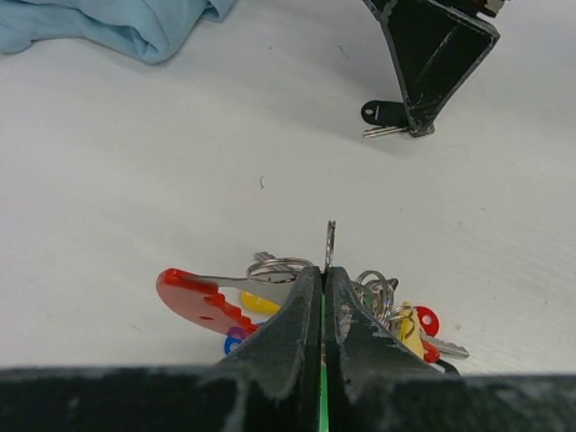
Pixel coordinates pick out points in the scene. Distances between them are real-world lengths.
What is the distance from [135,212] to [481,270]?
0.228 m

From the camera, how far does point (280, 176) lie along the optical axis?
0.338 m

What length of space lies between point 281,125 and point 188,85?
82 millimetres

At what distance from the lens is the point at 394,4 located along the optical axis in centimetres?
25.9

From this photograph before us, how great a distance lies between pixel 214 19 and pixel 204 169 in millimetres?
145

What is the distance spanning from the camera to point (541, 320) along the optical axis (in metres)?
0.283

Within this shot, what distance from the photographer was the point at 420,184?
32.9 cm

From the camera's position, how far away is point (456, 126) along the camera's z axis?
34.9 cm

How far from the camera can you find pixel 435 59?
27.8 cm

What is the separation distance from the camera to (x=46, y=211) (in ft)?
1.105

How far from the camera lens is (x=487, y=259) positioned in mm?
303

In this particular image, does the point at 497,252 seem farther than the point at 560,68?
No

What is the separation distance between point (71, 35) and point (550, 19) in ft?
1.303

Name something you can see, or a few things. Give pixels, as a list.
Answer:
- keyring (281,264)

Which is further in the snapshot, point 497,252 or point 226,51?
point 226,51

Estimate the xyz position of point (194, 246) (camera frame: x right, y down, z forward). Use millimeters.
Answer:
(-59, 20, 318)

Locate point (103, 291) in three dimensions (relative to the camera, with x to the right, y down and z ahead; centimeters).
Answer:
(-11.3, 4.6, 30.9)

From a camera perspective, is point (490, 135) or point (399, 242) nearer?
point (399, 242)
